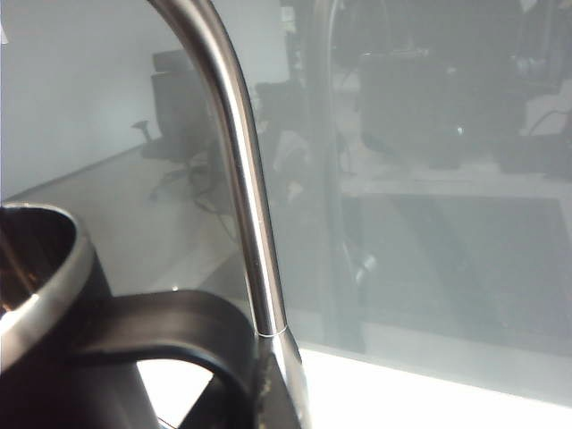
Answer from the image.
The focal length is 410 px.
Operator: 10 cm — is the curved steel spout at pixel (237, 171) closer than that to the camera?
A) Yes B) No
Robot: B
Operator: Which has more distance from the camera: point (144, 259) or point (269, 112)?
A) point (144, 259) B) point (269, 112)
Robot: A
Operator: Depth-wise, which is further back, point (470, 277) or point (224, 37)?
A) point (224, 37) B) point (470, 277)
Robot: B
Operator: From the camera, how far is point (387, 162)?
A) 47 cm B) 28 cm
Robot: B
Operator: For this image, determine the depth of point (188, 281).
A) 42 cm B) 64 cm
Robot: A
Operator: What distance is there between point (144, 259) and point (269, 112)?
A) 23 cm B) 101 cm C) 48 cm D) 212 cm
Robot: A
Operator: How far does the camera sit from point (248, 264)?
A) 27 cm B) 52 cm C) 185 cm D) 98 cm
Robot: A
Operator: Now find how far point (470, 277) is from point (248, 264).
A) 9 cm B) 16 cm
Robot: B
